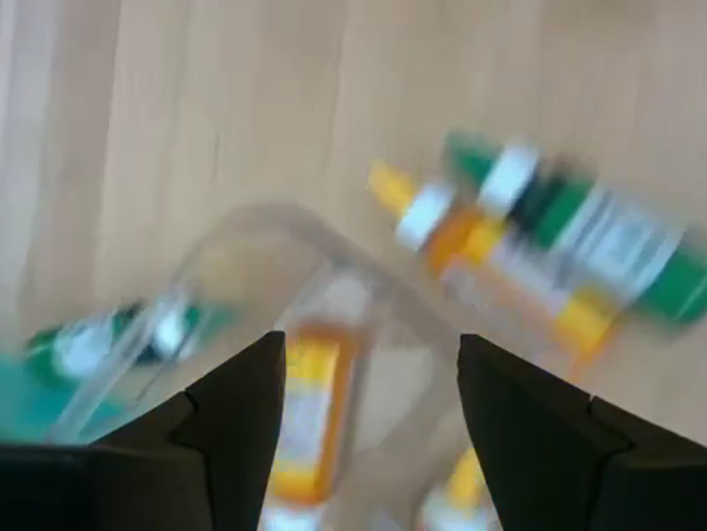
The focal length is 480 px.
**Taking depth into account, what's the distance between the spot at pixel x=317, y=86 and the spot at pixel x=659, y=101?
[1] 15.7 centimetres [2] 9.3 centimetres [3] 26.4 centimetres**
1

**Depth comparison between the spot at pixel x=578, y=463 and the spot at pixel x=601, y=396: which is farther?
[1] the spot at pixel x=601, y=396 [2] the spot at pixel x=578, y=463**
1

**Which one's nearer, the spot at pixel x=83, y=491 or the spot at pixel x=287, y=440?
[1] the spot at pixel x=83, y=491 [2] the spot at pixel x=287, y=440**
1

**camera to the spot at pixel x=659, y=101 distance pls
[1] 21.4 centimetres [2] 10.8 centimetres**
1

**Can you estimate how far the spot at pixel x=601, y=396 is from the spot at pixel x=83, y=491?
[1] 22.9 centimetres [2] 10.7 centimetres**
1

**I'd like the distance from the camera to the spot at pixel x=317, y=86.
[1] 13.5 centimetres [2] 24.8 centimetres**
2

